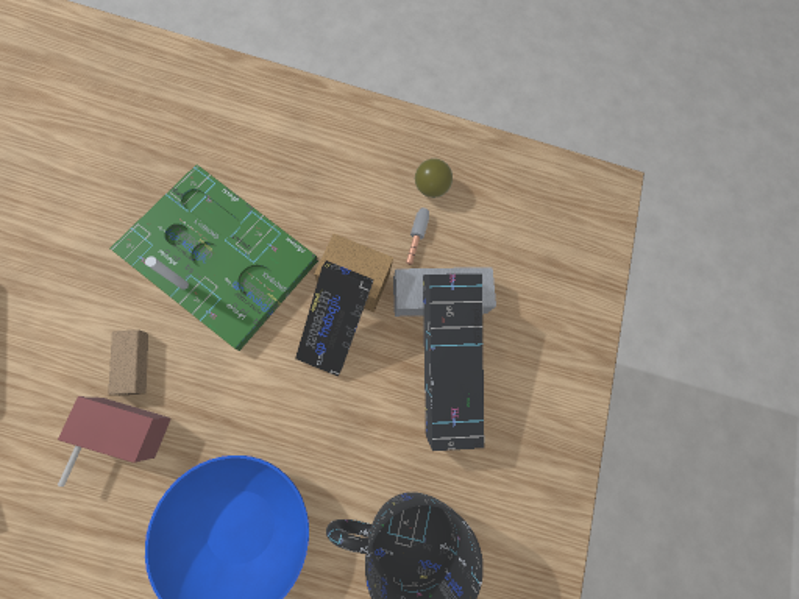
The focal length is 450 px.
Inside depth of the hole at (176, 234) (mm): 8 mm
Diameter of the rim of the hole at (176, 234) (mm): 21 mm
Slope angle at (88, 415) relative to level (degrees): 0°
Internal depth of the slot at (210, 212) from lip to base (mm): 4 mm
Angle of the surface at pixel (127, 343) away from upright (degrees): 90°
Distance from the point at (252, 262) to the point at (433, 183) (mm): 183 mm
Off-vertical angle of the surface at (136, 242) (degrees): 90°
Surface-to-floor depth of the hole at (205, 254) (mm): 5 mm
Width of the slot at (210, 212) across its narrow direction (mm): 22 mm
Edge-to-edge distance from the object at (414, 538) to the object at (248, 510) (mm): 14 mm
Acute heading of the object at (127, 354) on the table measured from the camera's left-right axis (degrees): 85°
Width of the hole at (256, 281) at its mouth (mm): 32 mm
